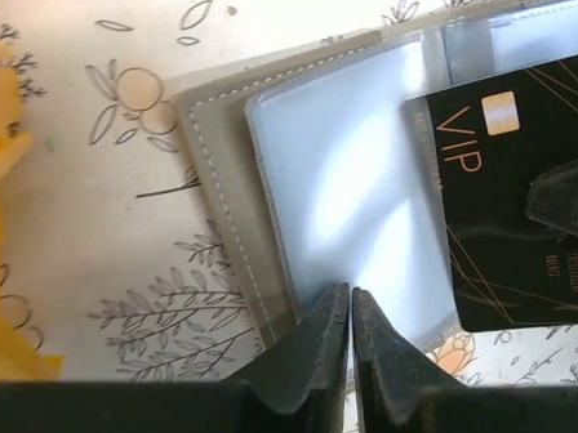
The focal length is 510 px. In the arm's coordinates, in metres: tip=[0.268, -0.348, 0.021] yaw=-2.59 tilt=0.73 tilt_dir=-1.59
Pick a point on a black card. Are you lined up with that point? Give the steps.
Black card: pixel (506, 128)
Where the gripper would land if lowered straight down: (338, 292)
Offset right in the picture ≈ 0.041 m
Offset up in the picture ≈ 0.050 m
Picture right, in the arm's axes = (cos(yaw), sin(yaw)) = (cos(-2.59), sin(-2.59)) = (-0.852, -0.524)
Picture up, in the arm's axes = (-sin(yaw), cos(yaw)) = (0.524, -0.852)
Move = offset right × picture right + offset up × picture up = 0.041 × (-0.852, -0.524) + 0.050 × (0.524, -0.852) = (-0.009, -0.064) m
New position = tip + move = (0.268, -0.348) + (-0.009, -0.064) = (0.259, -0.412) m
Length of the move = √((-0.009)² + (-0.064)²) = 0.065 m
Lined up (within 0.02 m)? 0.065 ≥ 0.02, so no
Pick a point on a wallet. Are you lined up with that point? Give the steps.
Wallet: pixel (310, 144)
Where the gripper would land if lowered straight down: (338, 292)
Offset right in the picture ≈ -0.011 m
Offset up in the picture ≈ 0.045 m
Picture right, in the arm's axes = (cos(yaw), sin(yaw)) = (cos(-2.59), sin(-2.59)) = (-0.852, -0.524)
Picture up, in the arm's axes = (-sin(yaw), cos(yaw)) = (0.524, -0.852)
Move = offset right × picture right + offset up × picture up = -0.011 × (-0.852, -0.524) + 0.045 × (0.524, -0.852) = (0.033, -0.033) m
New position = tip + move = (0.268, -0.348) + (0.033, -0.033) = (0.301, -0.381) m
Length of the move = √(0.033² + (-0.033)²) = 0.047 m
Lined up (within 0.02 m)? 0.047 ≥ 0.02, so no
